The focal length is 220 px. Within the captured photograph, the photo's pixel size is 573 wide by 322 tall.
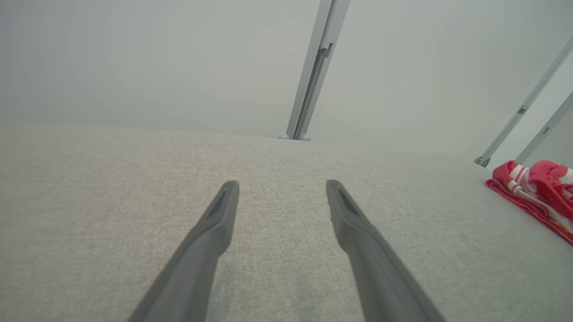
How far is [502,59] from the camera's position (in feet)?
2.385

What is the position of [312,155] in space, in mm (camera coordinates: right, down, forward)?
(36, -22, 302)

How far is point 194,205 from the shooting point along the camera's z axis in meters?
0.174

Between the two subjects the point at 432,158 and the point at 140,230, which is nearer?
the point at 140,230

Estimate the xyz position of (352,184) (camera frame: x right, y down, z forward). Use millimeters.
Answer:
(76, 16, 254)

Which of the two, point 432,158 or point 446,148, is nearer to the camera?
point 432,158

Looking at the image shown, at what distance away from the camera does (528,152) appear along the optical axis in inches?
35.60

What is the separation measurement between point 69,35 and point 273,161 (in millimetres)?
466

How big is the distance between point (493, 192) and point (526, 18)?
30.16 inches

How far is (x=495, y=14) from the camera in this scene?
24.66 inches

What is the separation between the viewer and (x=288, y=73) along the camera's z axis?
1.826ft

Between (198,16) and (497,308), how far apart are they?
0.604 meters

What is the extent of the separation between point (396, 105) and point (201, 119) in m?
0.605

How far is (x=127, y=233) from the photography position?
14.1 centimetres

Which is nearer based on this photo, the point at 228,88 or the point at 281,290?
the point at 281,290

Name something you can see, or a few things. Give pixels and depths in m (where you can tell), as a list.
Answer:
- metal frame post (315,71): 0.591 m
- garment (539,190)

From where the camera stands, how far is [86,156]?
7.92 inches

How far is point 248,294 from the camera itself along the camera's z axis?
12.7 cm
